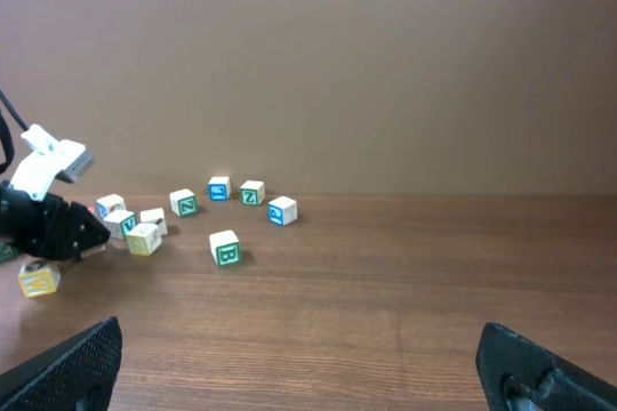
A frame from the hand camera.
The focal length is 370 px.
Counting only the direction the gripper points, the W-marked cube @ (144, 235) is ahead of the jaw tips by three hundred thirty-two millimetres.
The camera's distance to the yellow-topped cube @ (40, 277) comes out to three hundred ninety-nine millimetres.
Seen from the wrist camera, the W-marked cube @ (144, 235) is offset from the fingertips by one hundred ninety-six millimetres left.
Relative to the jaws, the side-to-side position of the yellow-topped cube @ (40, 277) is two hundred eighty-three millimetres left.
